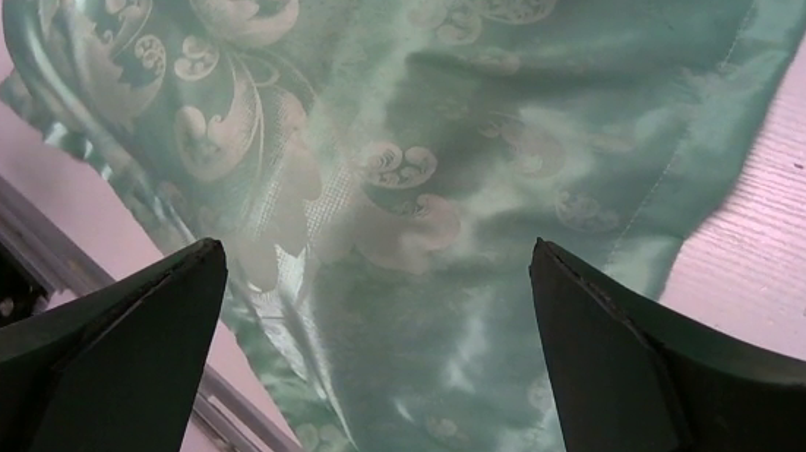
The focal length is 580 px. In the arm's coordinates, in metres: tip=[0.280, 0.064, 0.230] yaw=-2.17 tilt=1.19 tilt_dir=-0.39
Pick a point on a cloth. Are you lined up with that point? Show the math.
Cloth: at (375, 59)
Where the gripper would land, going straight down: (514, 287)
Error right in the image ≈ -0.072 m
Error up in the image ≈ 0.125 m
Image right, in the arm's axes = (cos(yaw), sin(yaw)) = (cos(-2.17), sin(-2.17)) = (-0.564, -0.826)
Image up, in the arm's axes = (-sin(yaw), cos(yaw)) = (0.826, -0.564)
Move = error right × image right + error up × image up = -0.072 × (-0.564, -0.826) + 0.125 × (0.826, -0.564) = (0.144, -0.011) m
Target = tip + move = (0.280, 0.064) + (0.144, -0.011) = (0.424, 0.053) m
Distance to move = √(0.144² + (-0.011)²) = 0.144 m
Lined up (within 0.02 m)? 0.144 ≥ 0.02, so no
